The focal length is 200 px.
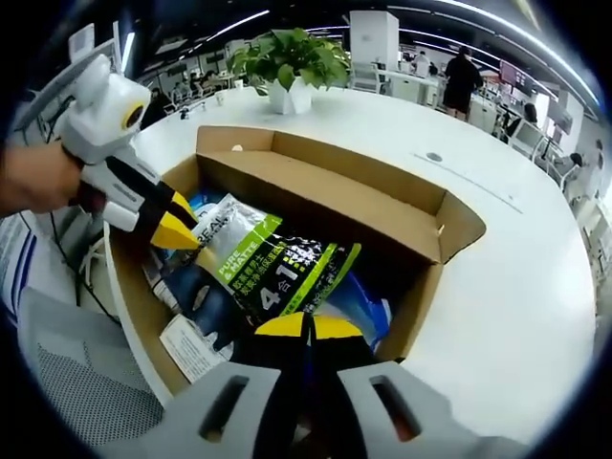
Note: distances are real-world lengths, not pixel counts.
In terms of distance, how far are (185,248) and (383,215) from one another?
0.18 meters

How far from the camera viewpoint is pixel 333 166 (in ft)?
0.94

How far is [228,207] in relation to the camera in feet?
0.63

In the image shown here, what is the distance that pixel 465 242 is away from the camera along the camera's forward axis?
3.80 inches

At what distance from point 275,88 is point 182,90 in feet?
21.53

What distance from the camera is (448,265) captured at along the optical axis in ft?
0.63

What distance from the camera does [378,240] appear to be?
0.13 meters

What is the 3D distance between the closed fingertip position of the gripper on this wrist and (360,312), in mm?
27

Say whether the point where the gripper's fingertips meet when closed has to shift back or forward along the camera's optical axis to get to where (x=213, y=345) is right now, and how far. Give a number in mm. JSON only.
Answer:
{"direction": "back", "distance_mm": 21}

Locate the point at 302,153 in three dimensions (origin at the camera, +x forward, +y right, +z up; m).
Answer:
(0.310, -0.007, 0.116)

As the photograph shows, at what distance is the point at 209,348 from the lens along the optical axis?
0.10 meters

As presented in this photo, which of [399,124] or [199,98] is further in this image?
[199,98]

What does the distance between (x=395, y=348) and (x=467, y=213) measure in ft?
0.37

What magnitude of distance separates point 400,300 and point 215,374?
4.92 inches

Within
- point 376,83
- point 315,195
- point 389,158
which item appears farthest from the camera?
point 376,83

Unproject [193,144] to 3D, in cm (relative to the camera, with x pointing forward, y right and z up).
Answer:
(49.4, -33.4, 23.9)

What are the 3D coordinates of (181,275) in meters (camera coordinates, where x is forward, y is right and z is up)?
(0.152, -0.113, -0.045)

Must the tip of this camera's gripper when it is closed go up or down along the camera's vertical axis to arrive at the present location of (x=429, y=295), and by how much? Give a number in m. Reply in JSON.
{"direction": "up", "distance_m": 0.018}

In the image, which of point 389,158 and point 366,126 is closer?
point 389,158

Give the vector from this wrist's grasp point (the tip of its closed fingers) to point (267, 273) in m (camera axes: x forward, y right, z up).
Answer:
(0.015, -0.040, 0.021)

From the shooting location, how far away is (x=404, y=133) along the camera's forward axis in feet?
1.47

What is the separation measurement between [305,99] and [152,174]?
0.56m

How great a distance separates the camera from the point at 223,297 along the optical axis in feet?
0.45

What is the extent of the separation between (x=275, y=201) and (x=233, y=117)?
65.0 centimetres

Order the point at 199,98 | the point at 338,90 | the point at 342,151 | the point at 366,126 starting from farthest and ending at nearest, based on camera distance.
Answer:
the point at 199,98, the point at 338,90, the point at 366,126, the point at 342,151

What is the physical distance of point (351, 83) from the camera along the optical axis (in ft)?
8.68

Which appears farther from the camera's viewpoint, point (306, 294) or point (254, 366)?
point (306, 294)
